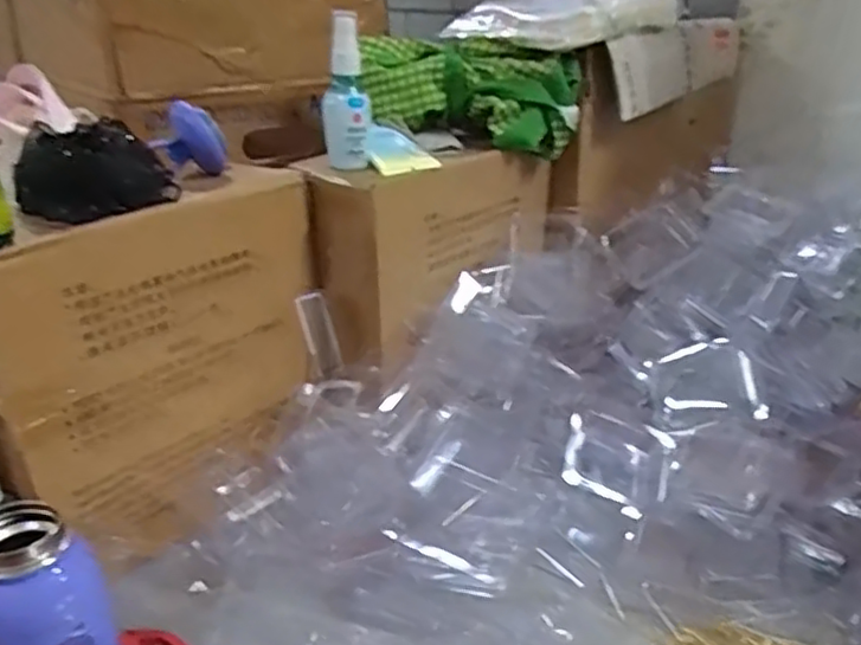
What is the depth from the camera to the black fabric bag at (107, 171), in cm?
55.1
